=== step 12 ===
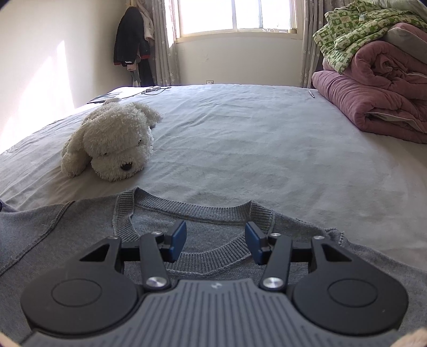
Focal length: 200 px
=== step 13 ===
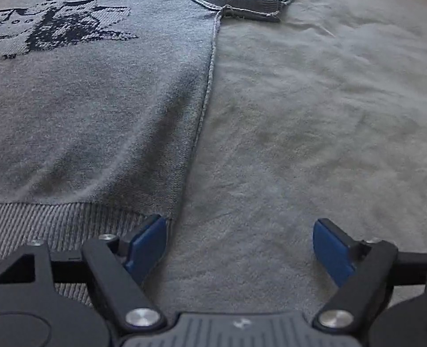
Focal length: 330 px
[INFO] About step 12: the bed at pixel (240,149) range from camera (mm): 360
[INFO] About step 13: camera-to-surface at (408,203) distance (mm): 174
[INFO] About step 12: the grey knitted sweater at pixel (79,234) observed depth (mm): 198
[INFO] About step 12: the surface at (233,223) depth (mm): 211
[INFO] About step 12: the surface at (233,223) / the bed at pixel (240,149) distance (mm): 182
